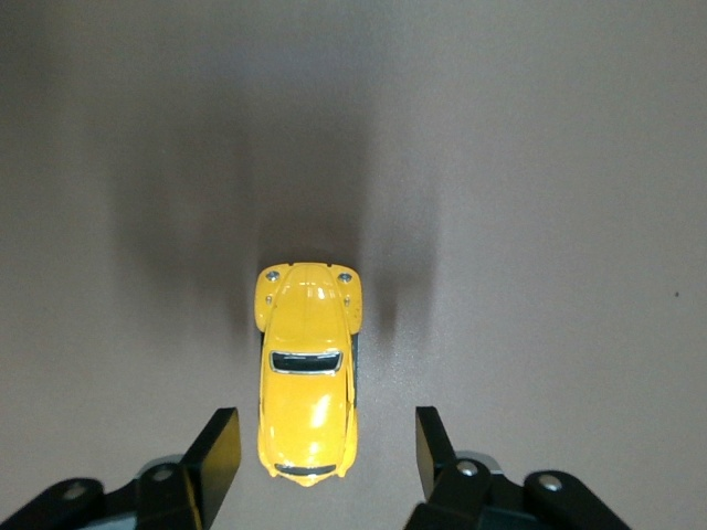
**Question:** What length does the car have in mm?
**Answer:** Approx. 94 mm.

**Question:** To grasp the car, what opening width is needed in mm?
**Answer:** Approx. 38 mm.

